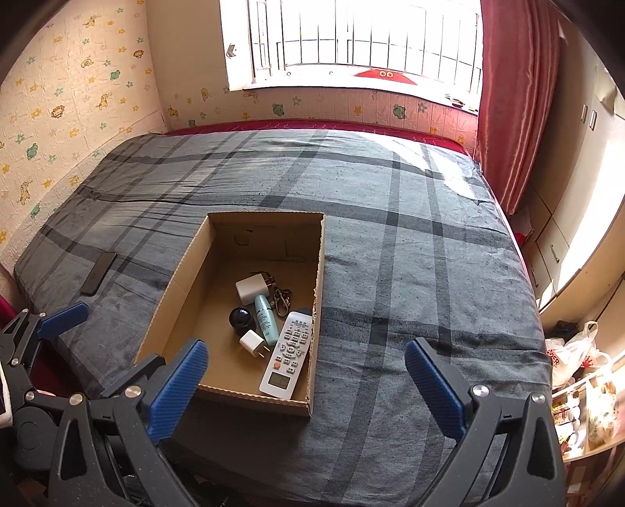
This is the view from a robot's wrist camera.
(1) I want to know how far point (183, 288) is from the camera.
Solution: Looks like 32.9 cm.
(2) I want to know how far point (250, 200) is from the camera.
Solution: Looks like 61.7 cm.
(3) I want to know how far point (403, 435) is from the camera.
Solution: Looks like 25.1 cm.
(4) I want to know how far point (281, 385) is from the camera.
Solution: Looks like 30.2 cm.
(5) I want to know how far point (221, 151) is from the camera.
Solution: Looks like 85.2 cm.
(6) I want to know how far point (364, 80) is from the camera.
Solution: Looks like 116.0 cm.
